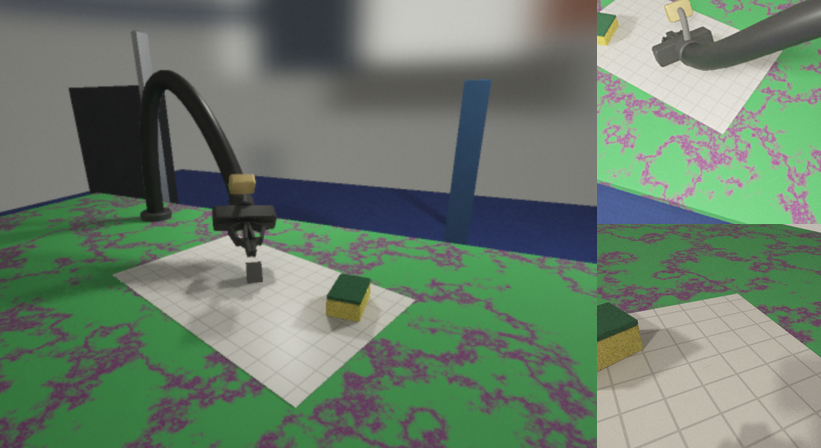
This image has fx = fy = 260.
depth check: pixel x=753, y=236 beyond pixel x=728, y=424? Yep.
Give an estimate of the distance between pixel x=728, y=424 and pixel x=739, y=368. Roughly 7.0 centimeters.
Can you tell me whether pixel x=677, y=292 or pixel x=656, y=333 is closer to the camera? Pixel x=656, y=333.
For this image, determine the depth of pixel x=709, y=387. Roughly 23.7 centimeters.
